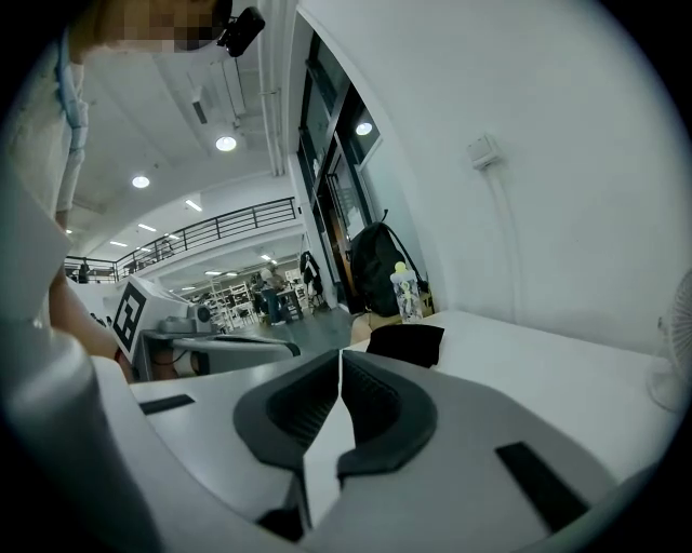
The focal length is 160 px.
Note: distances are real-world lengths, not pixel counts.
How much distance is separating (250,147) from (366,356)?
5.509 meters

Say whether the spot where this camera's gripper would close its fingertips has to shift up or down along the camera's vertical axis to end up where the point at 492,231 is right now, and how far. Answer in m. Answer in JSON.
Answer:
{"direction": "up", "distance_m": 0.171}

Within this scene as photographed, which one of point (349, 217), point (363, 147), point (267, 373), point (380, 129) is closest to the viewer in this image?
point (267, 373)

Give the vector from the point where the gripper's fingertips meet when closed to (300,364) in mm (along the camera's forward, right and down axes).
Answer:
(-23, -17, 0)

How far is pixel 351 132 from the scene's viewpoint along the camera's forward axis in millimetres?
1555

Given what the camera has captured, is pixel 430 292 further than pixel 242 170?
No

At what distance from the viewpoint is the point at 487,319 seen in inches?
16.45

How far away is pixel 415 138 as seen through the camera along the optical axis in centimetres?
51.3

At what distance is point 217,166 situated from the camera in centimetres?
343.0

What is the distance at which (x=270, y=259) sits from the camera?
4423 millimetres

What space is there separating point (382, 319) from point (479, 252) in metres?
0.460

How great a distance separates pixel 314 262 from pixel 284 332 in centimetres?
167.3

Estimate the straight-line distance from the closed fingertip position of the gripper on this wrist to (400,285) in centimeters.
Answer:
42.5

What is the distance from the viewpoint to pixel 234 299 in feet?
13.679

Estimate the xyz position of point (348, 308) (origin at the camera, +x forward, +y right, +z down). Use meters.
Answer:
(3.115, 0.122, 0.727)

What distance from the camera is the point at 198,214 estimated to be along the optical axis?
143.99 inches

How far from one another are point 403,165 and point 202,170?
5455 millimetres

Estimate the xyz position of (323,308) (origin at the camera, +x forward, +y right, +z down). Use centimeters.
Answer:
(389.8, -45.1, 91.2)

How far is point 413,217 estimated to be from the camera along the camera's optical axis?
658mm

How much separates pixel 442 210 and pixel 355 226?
1610 millimetres

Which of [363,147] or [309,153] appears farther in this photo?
[309,153]

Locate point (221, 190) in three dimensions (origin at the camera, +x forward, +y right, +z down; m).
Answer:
(3.796, -3.491, -2.319)

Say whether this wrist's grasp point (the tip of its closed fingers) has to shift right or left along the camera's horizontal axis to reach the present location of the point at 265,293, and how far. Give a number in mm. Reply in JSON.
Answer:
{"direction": "left", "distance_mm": 1787}

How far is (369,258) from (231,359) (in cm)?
63.0

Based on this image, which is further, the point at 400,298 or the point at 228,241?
the point at 228,241

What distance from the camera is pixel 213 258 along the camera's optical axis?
12.769ft

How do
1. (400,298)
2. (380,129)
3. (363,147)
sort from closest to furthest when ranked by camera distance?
(400,298)
(380,129)
(363,147)
